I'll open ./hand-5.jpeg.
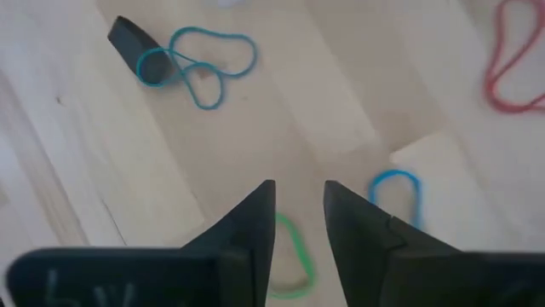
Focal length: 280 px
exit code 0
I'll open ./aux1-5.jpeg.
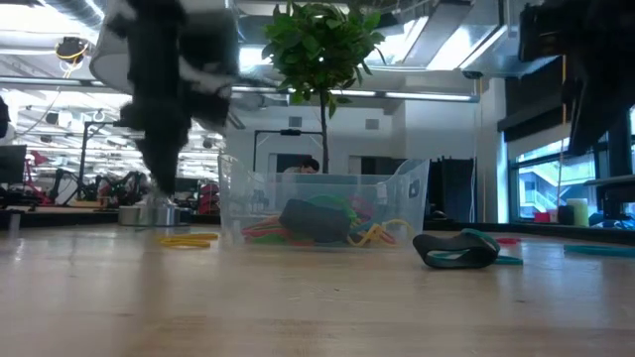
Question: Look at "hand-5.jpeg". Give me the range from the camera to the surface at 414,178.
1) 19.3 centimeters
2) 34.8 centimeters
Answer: 1

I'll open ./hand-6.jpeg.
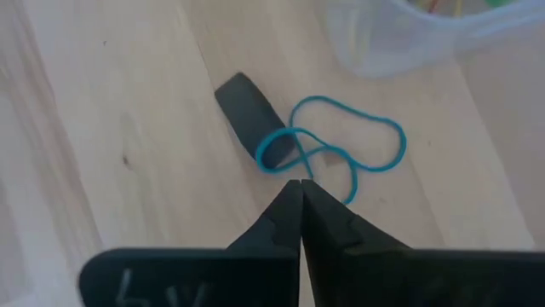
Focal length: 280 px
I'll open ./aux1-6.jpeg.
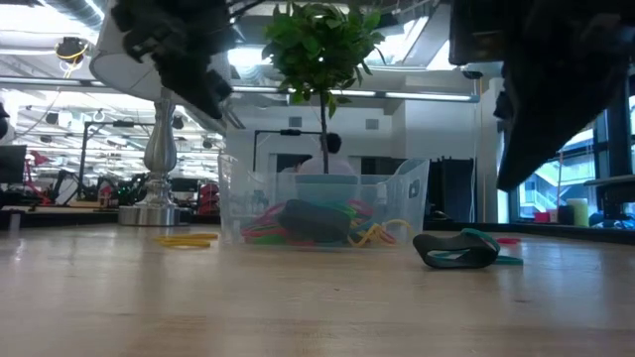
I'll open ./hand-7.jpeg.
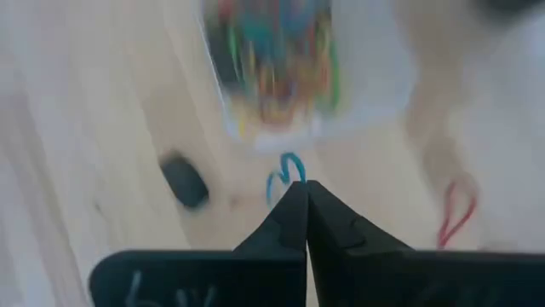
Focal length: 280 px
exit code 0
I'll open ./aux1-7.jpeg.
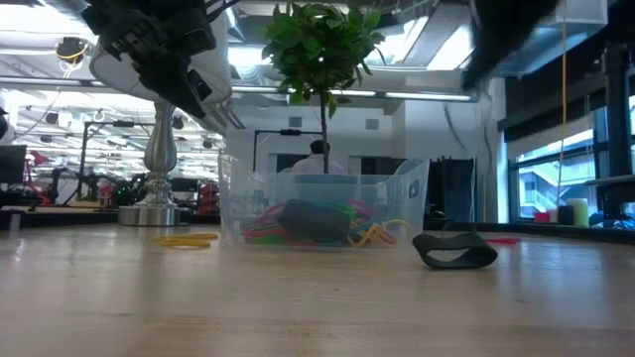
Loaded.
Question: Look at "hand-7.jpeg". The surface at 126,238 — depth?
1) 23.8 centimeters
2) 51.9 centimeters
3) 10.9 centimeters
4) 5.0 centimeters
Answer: 1

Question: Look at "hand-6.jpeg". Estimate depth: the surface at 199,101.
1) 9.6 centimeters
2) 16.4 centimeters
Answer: 2

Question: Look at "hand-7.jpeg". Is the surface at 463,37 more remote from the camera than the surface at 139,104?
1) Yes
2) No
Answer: 1

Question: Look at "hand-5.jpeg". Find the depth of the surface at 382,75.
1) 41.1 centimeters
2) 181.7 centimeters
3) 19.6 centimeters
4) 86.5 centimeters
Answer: 3

